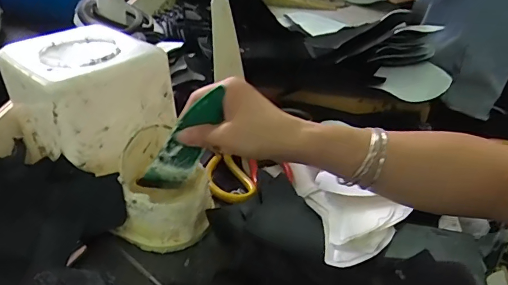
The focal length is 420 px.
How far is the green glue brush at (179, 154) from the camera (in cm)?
41.6
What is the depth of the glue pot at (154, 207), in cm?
44.8
